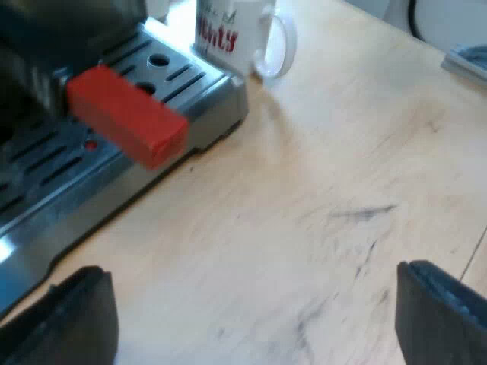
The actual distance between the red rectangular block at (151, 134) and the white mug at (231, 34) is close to 325 millimeters.
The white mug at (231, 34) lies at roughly 462 millimeters from the camera.
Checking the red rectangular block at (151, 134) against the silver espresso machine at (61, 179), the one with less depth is the red rectangular block.
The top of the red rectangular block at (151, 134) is 194 millimeters above the tabletop.
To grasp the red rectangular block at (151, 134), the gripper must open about 23 millimeters.
